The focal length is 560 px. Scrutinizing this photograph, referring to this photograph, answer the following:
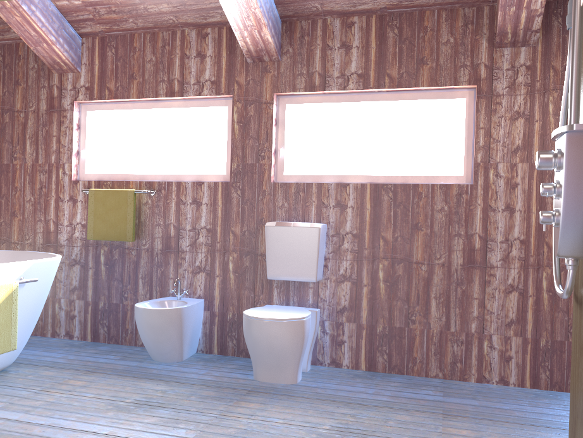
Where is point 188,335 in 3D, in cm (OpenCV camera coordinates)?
(-65, 73, 353)

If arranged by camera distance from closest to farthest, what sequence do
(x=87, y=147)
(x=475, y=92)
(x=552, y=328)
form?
1. (x=552, y=328)
2. (x=475, y=92)
3. (x=87, y=147)

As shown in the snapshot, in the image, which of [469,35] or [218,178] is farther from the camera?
[218,178]

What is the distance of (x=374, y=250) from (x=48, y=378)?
6.66ft

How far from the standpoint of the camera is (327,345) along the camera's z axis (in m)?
3.55

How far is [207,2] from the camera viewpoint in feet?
11.8

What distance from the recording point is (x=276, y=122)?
12.2 feet

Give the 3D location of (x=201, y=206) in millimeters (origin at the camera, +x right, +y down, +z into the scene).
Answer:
(-614, -88, 3811)

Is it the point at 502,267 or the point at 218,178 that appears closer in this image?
the point at 502,267

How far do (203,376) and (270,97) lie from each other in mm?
1807

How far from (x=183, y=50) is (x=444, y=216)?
6.80 ft

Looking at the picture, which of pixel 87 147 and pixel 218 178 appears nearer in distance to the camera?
pixel 218 178

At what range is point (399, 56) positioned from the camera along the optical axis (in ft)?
11.3

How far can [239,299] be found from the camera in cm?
372

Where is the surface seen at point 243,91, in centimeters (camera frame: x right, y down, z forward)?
(-32, -85, 374)

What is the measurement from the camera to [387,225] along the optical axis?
3455mm

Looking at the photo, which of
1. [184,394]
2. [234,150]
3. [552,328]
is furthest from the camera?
[234,150]

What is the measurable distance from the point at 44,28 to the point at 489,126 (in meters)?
2.93

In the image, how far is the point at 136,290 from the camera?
12.9 feet

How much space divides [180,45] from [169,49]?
0.28ft

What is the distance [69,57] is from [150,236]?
1.40 meters

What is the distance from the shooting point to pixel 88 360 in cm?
351

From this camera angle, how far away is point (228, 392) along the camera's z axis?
9.71 ft
